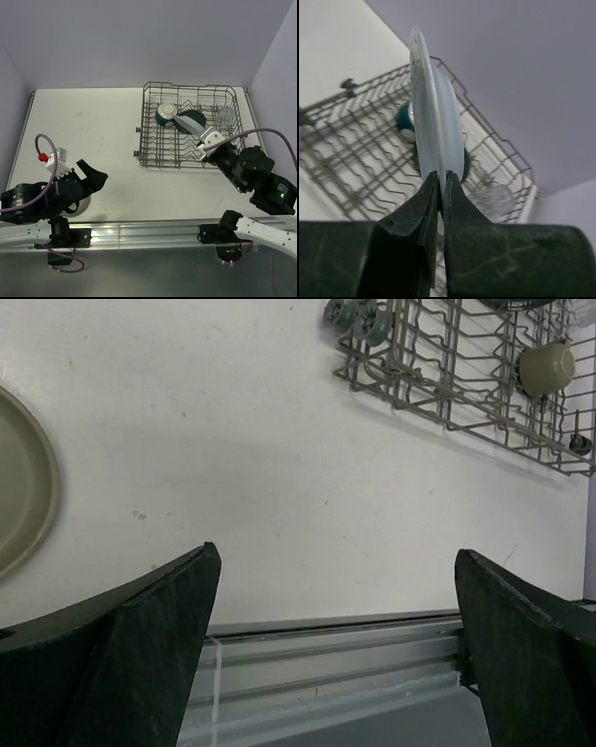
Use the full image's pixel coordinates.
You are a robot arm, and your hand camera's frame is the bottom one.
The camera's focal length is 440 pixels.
1. Looking at the image, is the beige plate @ (16, 496) situated on the gripper's left or right?
Left
2. would 0.037 m of forward travel leave the gripper short of the beige plate @ (16, 496)
Yep
